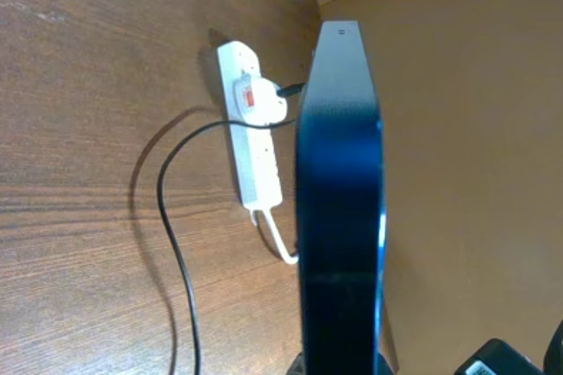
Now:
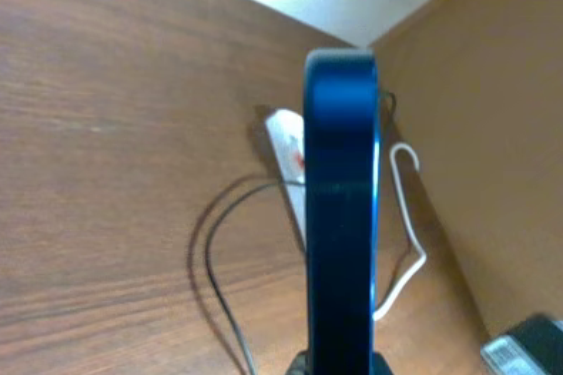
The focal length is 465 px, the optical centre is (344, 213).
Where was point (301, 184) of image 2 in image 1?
[245, 121]
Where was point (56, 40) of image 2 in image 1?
out of view
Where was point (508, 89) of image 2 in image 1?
[447, 70]
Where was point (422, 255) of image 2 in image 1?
hidden
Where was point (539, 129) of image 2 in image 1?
[466, 115]
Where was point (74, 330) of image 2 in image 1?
[5, 230]
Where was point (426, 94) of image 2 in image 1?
[371, 57]
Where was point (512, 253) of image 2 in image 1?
[418, 223]
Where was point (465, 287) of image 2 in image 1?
hidden
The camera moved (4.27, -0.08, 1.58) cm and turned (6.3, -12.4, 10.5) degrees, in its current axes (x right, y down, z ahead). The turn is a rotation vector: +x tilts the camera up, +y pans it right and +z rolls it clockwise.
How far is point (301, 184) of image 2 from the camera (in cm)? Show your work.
Same point in image 1: (245, 121)
Lens distortion: small
Without the rotation = (245, 121) rotated by (-6.3, 12.4, -10.5) degrees = (337, 184)
Shift in x = 337 - 301 = 36 px
Pixels from centre = 337 - 344 = -7 px
Depth = (focal length * move right - pixels from centre * move ahead) / shift = (465 * 4.27 - (-7) * 1.58) / 36 = (1985.55 - (-11.06)) / 36 = 1996.61 / 36 = 55.5 cm
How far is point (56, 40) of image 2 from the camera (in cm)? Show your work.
Same point in image 1: out of view, so can't triangulate
Depth ~ 39.9 cm
